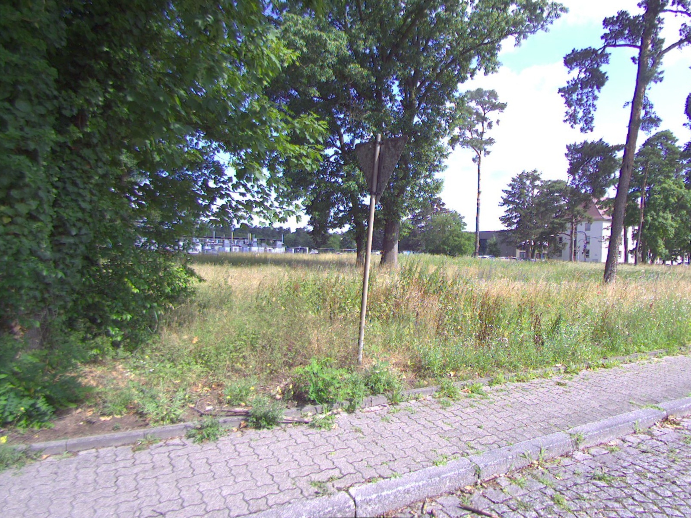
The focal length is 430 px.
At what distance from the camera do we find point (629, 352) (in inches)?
245

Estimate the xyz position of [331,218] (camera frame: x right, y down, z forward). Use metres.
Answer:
(-0.92, -2.60, 28.29)

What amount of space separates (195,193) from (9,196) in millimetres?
3572

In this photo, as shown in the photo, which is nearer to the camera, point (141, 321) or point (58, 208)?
point (58, 208)

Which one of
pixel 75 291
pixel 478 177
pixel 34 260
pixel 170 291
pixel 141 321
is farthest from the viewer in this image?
pixel 478 177

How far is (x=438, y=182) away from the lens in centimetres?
2871

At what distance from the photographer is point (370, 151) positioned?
193 inches

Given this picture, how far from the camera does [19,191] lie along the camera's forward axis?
380 cm

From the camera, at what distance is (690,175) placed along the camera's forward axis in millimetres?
67522

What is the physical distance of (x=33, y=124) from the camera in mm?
3611

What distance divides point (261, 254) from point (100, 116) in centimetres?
2966

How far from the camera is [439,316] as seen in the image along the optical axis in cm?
709

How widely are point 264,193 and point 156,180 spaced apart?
5.80 ft

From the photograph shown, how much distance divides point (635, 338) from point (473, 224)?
4866cm

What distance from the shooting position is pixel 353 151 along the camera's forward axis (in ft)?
17.0

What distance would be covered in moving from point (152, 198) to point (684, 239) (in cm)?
8903

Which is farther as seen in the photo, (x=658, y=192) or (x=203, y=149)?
(x=658, y=192)

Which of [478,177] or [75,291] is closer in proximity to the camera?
[75,291]

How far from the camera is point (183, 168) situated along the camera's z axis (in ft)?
24.2

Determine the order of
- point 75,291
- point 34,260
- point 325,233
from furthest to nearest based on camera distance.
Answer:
1. point 325,233
2. point 75,291
3. point 34,260

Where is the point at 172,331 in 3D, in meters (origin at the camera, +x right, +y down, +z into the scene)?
(-2.71, 1.10, 6.87)

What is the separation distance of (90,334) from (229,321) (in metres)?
1.89

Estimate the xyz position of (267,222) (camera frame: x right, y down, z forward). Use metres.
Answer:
(-1.31, -0.59, 7.27)
